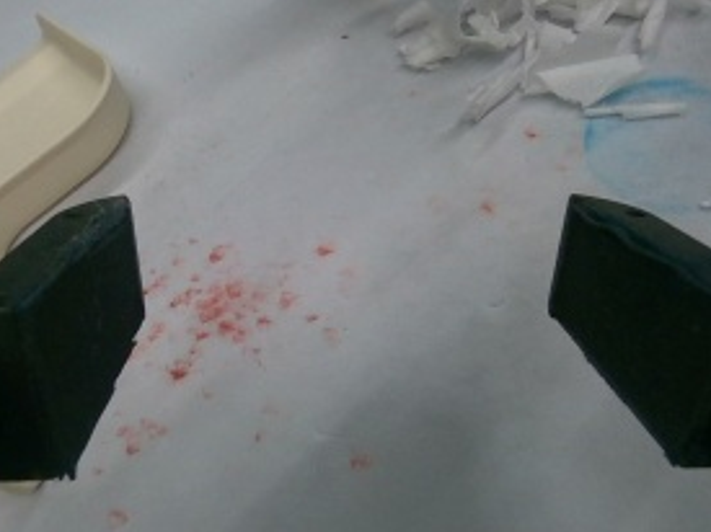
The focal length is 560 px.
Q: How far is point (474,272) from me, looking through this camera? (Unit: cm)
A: 14.3 cm.
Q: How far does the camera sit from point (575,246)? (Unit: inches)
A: 3.5 in.
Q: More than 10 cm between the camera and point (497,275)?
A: Yep.
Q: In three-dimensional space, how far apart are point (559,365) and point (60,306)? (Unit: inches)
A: 4.0 in.
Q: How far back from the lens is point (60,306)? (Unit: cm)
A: 7.2 cm.
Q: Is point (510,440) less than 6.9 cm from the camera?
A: Nope.
